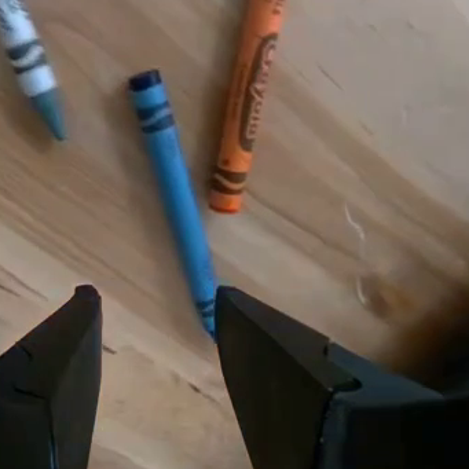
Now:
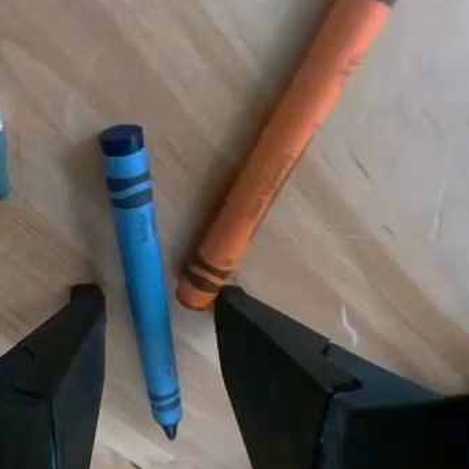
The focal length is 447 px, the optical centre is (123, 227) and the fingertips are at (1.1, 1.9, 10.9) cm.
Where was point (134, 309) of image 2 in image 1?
[171, 220]
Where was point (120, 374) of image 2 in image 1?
[165, 287]
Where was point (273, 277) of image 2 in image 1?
[279, 184]
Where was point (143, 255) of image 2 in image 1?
[174, 169]
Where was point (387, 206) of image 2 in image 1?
[359, 107]
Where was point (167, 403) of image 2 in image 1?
[211, 307]
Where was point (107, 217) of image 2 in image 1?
[140, 146]
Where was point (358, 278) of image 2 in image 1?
[351, 176]
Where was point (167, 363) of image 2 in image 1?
[206, 267]
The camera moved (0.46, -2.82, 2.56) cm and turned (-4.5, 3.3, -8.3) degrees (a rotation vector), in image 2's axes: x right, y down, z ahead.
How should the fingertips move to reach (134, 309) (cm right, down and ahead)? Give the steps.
Same point in image 1: (171, 220)
Lens distortion: small
With the camera's turn undone = (171, 220) rotated by (4.5, -3.3, 8.3) degrees = (148, 190)
Disparity in y = 190 - 309 = -119 px
Pixels from centre = 190 - 227 = -37 px
Depth = (focal length * move down - pixels from centre * move ahead) / disparity = (447 * (-2.82) - (-37) * 2.56) / (-119) = (-1260.54 - (-94.72)) / (-119) = -1165.82 / (-119) = 9.8 cm
Right of the camera = (x - centre x) * depth / focal length = (134 - 123) * 9.8 / 447 = 0.2 cm
Down from the camera = (y - centre y) * depth / focal length = (309 - 227) * 9.8 / 447 = 1.8 cm
From the fingertips = (right, down, depth) - fingertips = (0.2, 1.8, 9.8) - (1.1, 1.9, 10.9) = (-0.9, -0.1, -1.1) cm
Is that point where the fingertips would close? yes
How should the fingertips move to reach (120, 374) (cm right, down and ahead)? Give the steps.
Same point in image 1: (165, 287)
Lens distortion: small
With the camera's turn undone = (165, 287) rotated by (4.5, -3.3, 8.3) degrees = (133, 255)
Disparity in y = 255 - 374 = -119 px
Pixels from centre = 255 - 227 = 28 px
Depth = (focal length * move down - pixels from centre * move ahead) / disparity = (447 * (-2.82) - 28 * 2.56) / (-119) = (-1260.54 - 71.68) / (-119) = -1332.22 / (-119) = 11.2 cm
Right of the camera = (x - centre x) * depth / focal length = (120 - 123) * 11.2 / 447 = -0.1 cm
Down from the camera = (y - centre y) * depth / focal length = (374 - 227) * 11.2 / 447 = 3.7 cm
From the fingertips = (right, down, depth) - fingertips = (-0.1, 3.7, 11.2) - (1.1, 1.9, 10.9) = (-1.2, 1.8, 0.3) cm
Is that point where the fingertips would close? no
